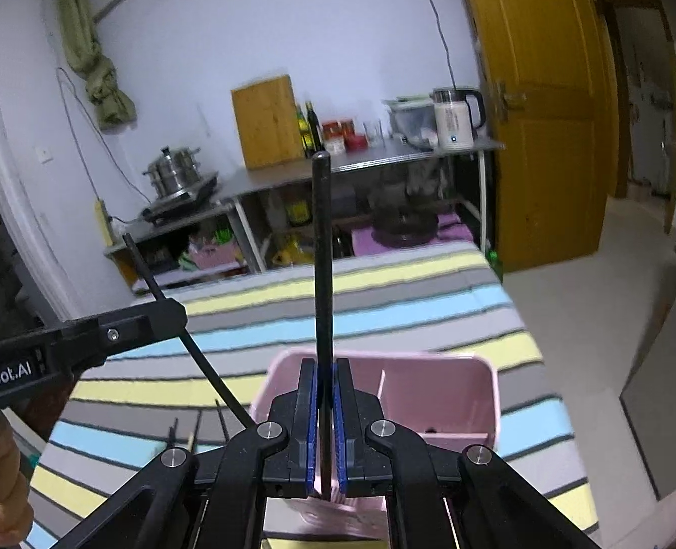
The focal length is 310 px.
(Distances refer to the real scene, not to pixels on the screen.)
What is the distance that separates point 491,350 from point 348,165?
0.95 metres

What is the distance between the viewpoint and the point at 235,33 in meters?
1.14

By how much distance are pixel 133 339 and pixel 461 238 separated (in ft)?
4.48

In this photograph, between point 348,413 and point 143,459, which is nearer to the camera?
point 348,413

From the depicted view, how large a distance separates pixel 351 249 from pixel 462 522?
1477mm

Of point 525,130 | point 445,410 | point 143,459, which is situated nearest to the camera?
point 445,410

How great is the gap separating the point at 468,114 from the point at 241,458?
4.117ft

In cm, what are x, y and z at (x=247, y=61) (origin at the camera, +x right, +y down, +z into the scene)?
(-42.8, -106.9, 122.8)

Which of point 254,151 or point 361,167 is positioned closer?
point 361,167

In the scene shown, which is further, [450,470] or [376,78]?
[376,78]

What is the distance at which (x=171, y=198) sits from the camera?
1187 mm

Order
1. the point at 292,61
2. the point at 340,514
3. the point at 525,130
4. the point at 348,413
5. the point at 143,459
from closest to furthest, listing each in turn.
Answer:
the point at 348,413 < the point at 340,514 < the point at 143,459 < the point at 525,130 < the point at 292,61

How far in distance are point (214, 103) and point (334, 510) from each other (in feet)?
5.55

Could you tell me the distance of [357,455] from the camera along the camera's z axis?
68mm

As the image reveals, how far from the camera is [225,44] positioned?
1.17 m

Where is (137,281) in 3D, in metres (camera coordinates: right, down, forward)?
(-1.046, 0.027, 1.381)

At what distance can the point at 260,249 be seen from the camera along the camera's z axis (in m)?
1.34

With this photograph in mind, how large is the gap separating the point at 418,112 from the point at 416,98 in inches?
3.08

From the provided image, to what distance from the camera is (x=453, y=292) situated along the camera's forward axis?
0.44m

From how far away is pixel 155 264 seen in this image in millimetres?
1389

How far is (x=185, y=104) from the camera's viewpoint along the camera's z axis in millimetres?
1314

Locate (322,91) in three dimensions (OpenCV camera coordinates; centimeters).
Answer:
(-6.6, -89.9, 133.3)

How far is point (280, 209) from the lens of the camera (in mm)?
1501
